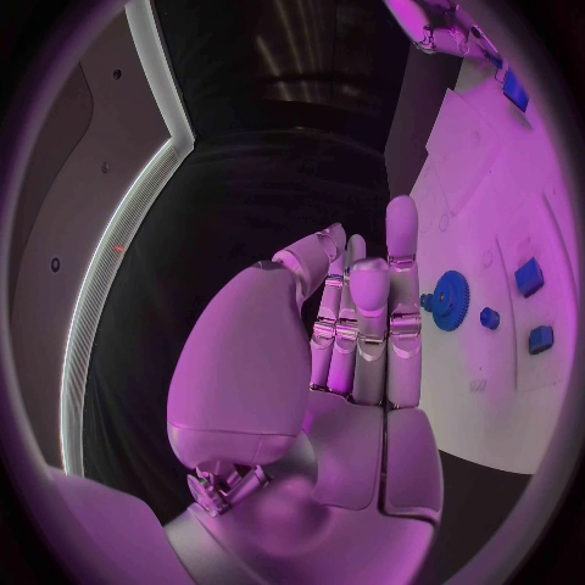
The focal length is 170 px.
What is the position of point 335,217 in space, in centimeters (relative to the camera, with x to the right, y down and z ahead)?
(18.2, -26.3, 68.3)

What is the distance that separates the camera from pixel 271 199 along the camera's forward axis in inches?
29.82

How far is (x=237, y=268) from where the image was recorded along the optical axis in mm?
651

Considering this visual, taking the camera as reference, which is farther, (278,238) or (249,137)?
(249,137)

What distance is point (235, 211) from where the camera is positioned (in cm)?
76.0

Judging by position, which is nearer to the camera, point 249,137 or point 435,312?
point 435,312

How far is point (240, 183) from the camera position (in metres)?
0.835

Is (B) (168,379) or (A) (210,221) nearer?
(B) (168,379)

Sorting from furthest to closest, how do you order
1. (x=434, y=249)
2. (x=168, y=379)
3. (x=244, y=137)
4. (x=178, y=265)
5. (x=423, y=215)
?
1. (x=244, y=137)
2. (x=178, y=265)
3. (x=168, y=379)
4. (x=423, y=215)
5. (x=434, y=249)

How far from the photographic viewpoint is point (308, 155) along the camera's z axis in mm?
853

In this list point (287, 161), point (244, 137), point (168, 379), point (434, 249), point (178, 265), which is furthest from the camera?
point (244, 137)

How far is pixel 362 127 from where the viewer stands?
0.782m

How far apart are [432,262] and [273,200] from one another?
0.712 metres

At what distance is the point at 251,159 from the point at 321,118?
0.520 metres

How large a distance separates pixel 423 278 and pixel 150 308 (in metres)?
1.046

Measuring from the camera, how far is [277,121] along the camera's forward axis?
0.963m

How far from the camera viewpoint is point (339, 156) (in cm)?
82.5

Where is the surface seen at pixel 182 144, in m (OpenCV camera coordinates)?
(-1.006, -1.057, 1.032)

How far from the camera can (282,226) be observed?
0.693 metres

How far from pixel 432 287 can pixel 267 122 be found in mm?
1362

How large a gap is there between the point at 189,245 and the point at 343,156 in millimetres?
950

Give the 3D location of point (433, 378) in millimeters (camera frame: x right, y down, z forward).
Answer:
(180, 90, 155)

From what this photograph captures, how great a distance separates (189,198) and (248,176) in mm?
411
